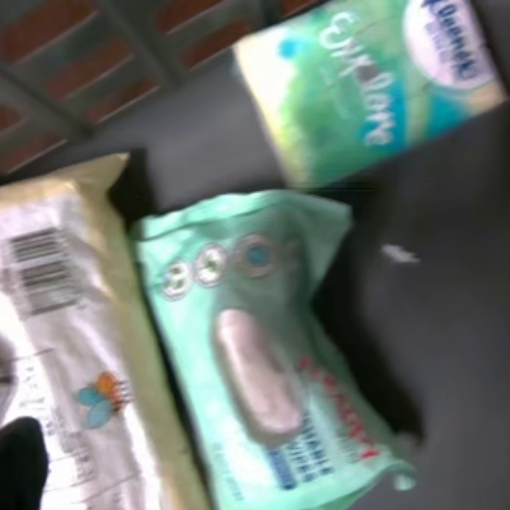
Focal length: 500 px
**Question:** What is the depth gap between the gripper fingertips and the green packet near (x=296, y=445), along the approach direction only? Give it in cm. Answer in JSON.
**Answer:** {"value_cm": 4.4}

